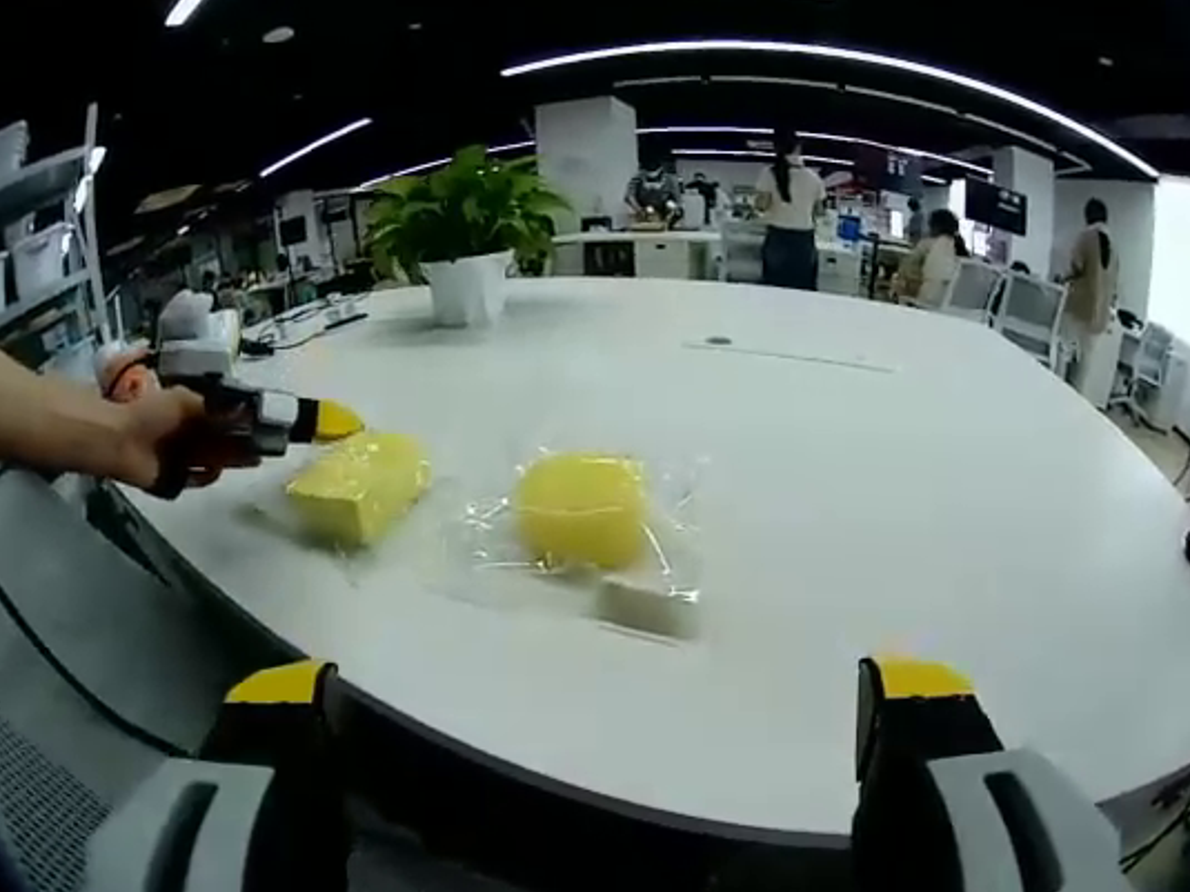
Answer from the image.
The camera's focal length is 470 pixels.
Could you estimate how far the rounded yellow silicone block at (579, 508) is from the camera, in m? 0.252 metres.
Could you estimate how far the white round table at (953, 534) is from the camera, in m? 0.259 metres.
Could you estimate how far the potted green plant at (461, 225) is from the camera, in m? 0.689 metres.
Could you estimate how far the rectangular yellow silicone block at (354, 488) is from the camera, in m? 0.273 metres.
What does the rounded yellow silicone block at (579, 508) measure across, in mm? 76 millimetres.
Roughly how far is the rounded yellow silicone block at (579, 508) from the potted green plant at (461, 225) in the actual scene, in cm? 64.3 centimetres.
